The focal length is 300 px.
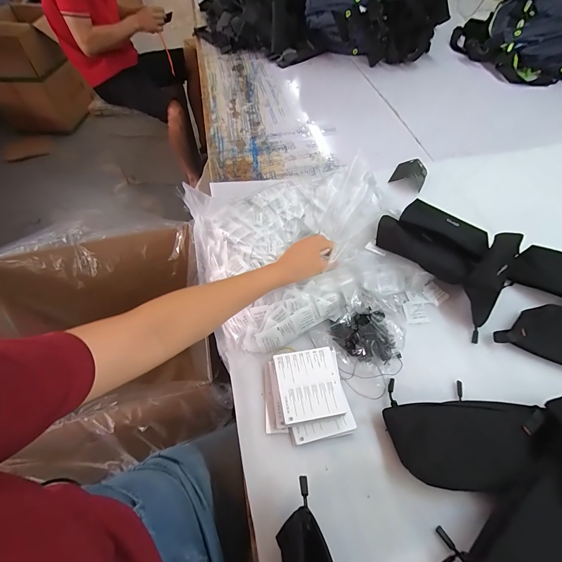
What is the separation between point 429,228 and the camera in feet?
1.948

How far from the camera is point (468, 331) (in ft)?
1.741

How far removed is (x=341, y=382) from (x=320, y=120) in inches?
44.13

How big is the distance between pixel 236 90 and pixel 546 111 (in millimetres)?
1144

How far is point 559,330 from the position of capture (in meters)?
0.493

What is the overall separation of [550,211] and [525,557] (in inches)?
29.10

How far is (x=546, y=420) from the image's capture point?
0.416 metres

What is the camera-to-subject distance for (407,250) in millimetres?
559

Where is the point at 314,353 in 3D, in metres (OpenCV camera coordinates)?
(0.053, 0.115, 0.475)

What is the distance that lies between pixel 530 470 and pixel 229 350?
431 millimetres

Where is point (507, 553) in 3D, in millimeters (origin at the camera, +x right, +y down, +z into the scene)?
(241, 290, 321)

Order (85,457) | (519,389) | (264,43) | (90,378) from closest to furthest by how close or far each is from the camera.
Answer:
(90,378), (519,389), (85,457), (264,43)

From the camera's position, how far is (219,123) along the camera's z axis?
3.056ft

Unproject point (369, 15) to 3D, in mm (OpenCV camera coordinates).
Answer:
(321, -967, 1095)

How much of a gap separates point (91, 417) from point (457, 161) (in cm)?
105.2

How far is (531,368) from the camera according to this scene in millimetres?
478

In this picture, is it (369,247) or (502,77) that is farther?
(502,77)

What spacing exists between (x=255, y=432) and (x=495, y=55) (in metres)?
1.579

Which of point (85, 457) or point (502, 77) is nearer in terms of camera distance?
point (85, 457)

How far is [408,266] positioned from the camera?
550mm

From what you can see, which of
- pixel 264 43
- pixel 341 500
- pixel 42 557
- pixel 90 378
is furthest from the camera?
pixel 264 43

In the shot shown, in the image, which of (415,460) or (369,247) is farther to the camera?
(369,247)

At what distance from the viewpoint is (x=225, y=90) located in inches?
42.47
